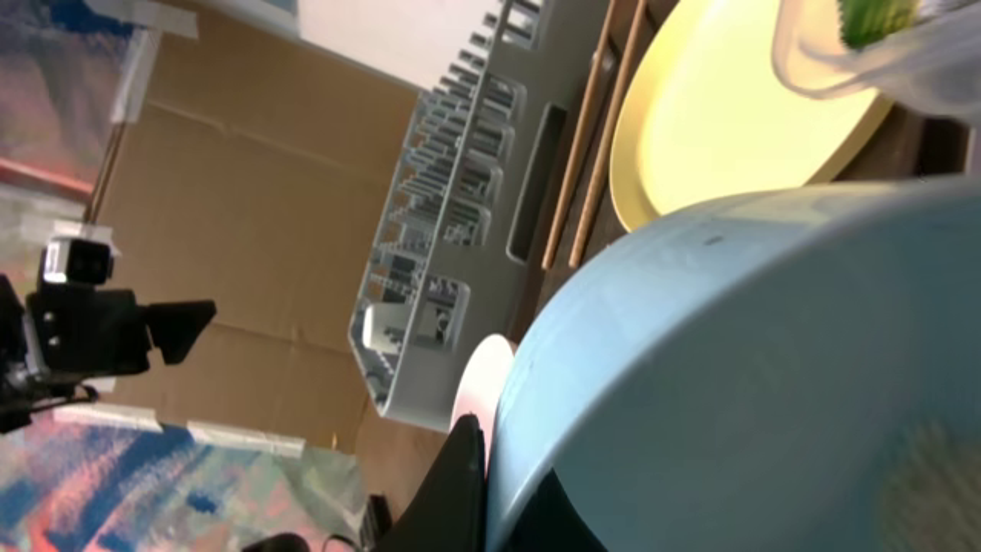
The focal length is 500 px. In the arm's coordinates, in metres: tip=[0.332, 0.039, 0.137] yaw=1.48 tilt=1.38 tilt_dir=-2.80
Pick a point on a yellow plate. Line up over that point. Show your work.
Yellow plate: at (721, 137)
Where the gripper would land: (791, 503)
Error right in the image ≈ -0.012 m
Error up in the image ≈ 0.196 m
Image right, in the arm's axes = (cos(yaw), sin(yaw)) = (cos(1.48), sin(1.48)) = (0.091, 0.996)
Image up, in the arm's axes = (-sin(yaw), cos(yaw)) = (-0.996, 0.091)
Move = error right × image right + error up × image up = -0.012 × (0.091, 0.996) + 0.196 × (-0.996, 0.091) = (-0.196, 0.006) m
Target = tip + move = (0.332, 0.039) + (-0.196, 0.006) = (0.136, 0.045) m
Length of the move = √((-0.196)² + 0.006²) = 0.196 m
Already lined up (within 0.02 m)? 0.196 ≥ 0.02, so no
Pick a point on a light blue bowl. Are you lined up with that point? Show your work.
Light blue bowl: at (741, 354)
Where the gripper would land: (791, 503)
Error right in the image ≈ 0.020 m, after correcting for the viewing angle (in raw pixels, the point is left of the landing spot)
Error up in the image ≈ 0.024 m
Image right, in the arm's axes = (cos(yaw), sin(yaw)) = (cos(1.48), sin(1.48)) = (0.091, 0.996)
Image up, in the arm's axes = (-sin(yaw), cos(yaw)) = (-0.996, 0.091)
Move = error right × image right + error up × image up = 0.020 × (0.091, 0.996) + 0.024 × (-0.996, 0.091) = (-0.022, 0.022) m
Target = tip + move = (0.332, 0.039) + (-0.022, 0.022) = (0.310, 0.061) m
Length of the move = √((-0.022)² + 0.022²) = 0.031 m
Lined up (within 0.02 m)? 0.031 ≥ 0.02, so no
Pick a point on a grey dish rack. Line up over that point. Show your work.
Grey dish rack: at (448, 262)
Where the gripper would land: (791, 503)
Error right in the image ≈ -0.231 m
Error up in the image ≈ 0.245 m
Image right, in the arm's axes = (cos(yaw), sin(yaw)) = (cos(1.48), sin(1.48)) = (0.091, 0.996)
Image up, in the arm's axes = (-sin(yaw), cos(yaw)) = (-0.996, 0.091)
Move = error right × image right + error up × image up = -0.231 × (0.091, 0.996) + 0.245 × (-0.996, 0.091) = (-0.265, -0.208) m
Target = tip + move = (0.332, 0.039) + (-0.265, -0.208) = (0.067, -0.169) m
Length of the move = √((-0.265)² + (-0.208)²) = 0.337 m
Already lined up (within 0.02 m)? 0.337 ≥ 0.02, so no
